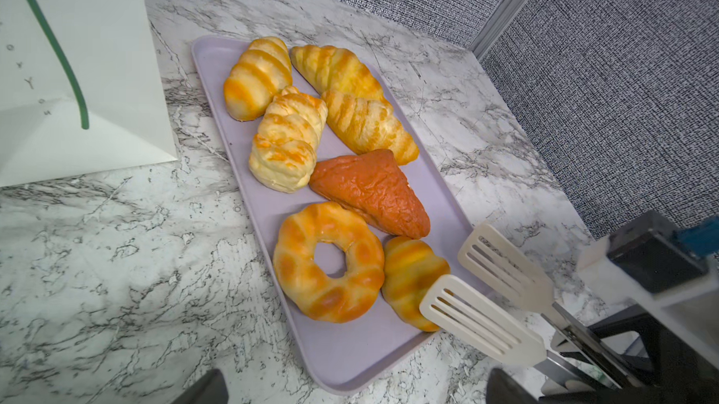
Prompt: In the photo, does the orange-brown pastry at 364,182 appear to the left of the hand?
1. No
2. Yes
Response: 1.

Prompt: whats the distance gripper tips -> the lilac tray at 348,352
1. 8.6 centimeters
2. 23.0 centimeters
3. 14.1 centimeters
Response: 3.

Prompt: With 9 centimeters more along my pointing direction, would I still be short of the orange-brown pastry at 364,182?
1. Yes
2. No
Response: 1.

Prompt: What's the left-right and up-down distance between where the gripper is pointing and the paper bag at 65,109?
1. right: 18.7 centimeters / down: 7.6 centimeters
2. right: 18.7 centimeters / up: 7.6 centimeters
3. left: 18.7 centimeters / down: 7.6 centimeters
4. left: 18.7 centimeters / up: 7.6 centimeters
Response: 4.

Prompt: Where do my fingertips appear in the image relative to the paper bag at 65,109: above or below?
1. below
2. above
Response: 1.

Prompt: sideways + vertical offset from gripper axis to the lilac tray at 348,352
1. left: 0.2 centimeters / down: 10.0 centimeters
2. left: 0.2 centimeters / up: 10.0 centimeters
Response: 1.

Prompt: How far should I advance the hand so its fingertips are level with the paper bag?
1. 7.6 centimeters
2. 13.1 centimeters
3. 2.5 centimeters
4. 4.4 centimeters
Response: 2.

